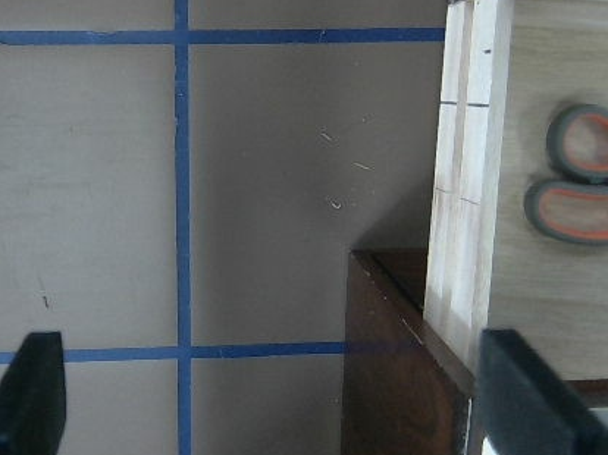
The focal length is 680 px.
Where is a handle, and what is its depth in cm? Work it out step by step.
Position in the image: (594, 215)
Opposite edges: (600, 244), (602, 186)
Apparent size = √((602 − 600)² + (244 − 186)²) = 58 px
Physical size ≈ 3.4 cm
Distance from the camera = focal length × physical size ÷ apparent size = 680 × 3.4 ÷ 58 = 39.9 cm
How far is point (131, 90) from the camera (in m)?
0.48
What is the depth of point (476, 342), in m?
0.14
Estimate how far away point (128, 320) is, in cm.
50.2
